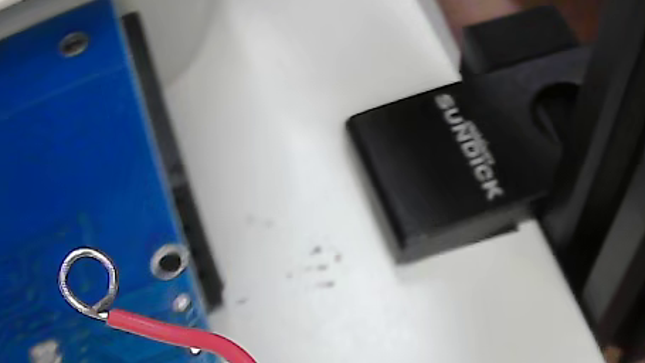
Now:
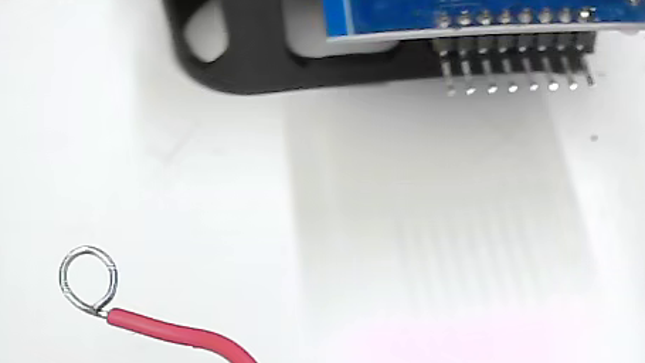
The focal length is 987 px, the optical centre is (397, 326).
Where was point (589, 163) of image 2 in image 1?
out of view
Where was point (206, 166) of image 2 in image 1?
out of view
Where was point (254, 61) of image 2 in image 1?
out of view
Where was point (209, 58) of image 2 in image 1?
out of view
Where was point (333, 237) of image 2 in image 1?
out of view
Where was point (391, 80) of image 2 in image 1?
out of view
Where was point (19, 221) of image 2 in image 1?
out of view
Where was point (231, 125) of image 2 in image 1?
out of view
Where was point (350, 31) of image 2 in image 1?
out of view
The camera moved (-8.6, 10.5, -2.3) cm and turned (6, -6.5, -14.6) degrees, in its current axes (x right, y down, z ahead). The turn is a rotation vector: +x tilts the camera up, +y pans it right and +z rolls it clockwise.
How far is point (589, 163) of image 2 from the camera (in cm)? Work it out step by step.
Same point in image 1: out of view, so can't triangulate
Depth ≈ 30.7 cm
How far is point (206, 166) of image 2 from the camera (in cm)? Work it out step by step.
Same point in image 1: out of view, so can't triangulate
Depth ≈ 30.4 cm
